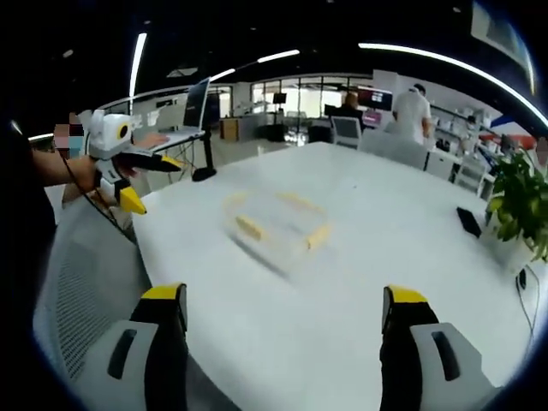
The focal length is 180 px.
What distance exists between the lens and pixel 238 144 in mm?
4666

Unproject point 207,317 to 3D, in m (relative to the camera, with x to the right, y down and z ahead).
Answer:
(-0.101, 0.149, 0.201)

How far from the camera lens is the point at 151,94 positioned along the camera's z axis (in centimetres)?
402.1

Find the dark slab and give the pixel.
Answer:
[468,222]

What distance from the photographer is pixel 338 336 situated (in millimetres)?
181

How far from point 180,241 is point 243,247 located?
14.1 cm

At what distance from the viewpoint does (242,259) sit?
29.9cm

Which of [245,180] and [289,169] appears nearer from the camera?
[245,180]

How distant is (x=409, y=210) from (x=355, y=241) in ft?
0.839

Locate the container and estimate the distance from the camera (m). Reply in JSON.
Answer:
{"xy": [278, 224], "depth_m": 0.382}

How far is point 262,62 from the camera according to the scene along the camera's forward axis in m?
4.937

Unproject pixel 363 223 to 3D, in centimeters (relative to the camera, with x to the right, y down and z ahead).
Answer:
(18.8, 3.3, 38.7)

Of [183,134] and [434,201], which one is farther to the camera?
[183,134]

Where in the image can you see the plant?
[518, 201]

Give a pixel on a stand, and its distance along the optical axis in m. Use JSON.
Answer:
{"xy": [208, 154], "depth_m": 0.895}

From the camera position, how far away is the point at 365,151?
103.4 centimetres

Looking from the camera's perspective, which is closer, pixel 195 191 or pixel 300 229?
pixel 300 229

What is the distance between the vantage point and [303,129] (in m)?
5.089

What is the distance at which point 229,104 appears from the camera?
5.266 meters

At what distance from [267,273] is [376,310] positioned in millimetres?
178

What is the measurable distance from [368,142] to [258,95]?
5.954m
